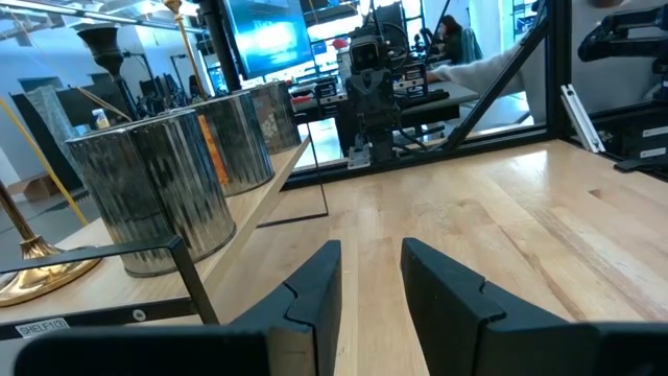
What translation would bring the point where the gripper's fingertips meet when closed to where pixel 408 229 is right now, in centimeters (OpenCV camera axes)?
(9.3, 3.5, 37.7)

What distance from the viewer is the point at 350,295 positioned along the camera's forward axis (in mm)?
381

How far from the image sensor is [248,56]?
1.018 metres

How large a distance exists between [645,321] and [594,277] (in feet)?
0.191

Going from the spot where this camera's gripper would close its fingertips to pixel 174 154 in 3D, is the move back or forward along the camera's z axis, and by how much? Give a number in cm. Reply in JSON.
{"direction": "forward", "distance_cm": 8.3}

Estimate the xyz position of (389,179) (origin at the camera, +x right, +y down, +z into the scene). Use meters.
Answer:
(0.108, -0.025, 0.692)

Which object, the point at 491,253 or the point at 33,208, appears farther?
the point at 33,208

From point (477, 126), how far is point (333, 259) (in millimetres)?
832

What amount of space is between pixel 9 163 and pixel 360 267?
646.1 cm

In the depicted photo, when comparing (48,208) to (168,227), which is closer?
(168,227)

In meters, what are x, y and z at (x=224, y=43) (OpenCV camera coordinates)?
(-0.323, -0.427, 0.969)

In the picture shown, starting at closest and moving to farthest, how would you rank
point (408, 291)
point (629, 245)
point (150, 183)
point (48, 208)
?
point (408, 291) < point (150, 183) < point (629, 245) < point (48, 208)

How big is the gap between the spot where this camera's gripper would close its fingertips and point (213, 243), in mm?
140

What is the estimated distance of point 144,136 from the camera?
0.596 ft

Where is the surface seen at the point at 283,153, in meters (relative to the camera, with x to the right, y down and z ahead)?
(-0.072, -0.052, 0.456)

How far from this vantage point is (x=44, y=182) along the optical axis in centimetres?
502.3

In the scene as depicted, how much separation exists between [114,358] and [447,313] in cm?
5.9

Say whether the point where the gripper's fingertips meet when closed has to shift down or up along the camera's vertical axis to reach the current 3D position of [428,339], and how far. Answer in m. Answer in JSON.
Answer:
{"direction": "down", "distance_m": 0.017}

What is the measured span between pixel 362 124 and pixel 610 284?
506mm

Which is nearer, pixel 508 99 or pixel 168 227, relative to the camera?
pixel 168 227

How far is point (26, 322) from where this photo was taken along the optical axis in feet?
0.626

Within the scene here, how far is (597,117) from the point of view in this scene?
2.277ft

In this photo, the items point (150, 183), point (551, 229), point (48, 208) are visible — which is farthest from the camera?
point (48, 208)

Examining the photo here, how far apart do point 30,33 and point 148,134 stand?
5980 mm

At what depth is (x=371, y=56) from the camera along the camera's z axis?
1.826 ft

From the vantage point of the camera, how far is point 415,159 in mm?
727

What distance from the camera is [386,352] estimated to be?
0.297 meters
